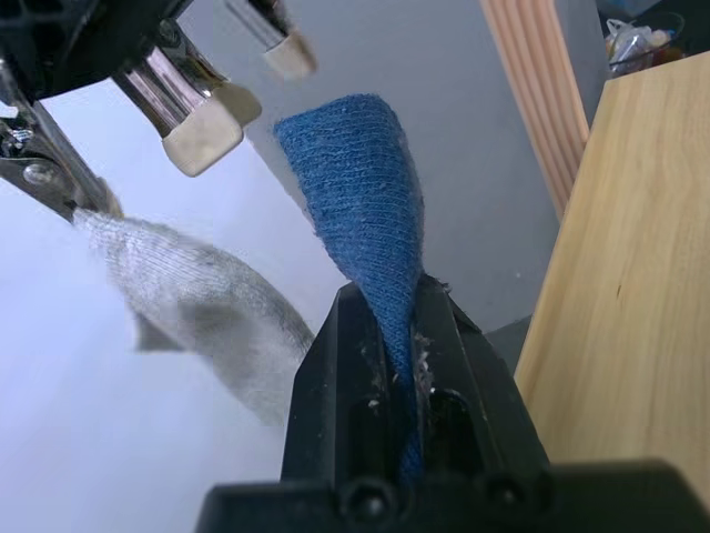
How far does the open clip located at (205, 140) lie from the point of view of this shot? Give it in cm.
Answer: 10.8cm
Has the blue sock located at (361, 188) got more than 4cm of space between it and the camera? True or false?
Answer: true
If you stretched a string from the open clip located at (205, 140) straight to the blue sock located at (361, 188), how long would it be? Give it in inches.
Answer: 2.0in
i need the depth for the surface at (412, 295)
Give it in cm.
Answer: 7.8cm
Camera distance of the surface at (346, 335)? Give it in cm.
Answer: 7.1cm
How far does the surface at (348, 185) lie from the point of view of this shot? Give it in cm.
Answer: 8.0cm
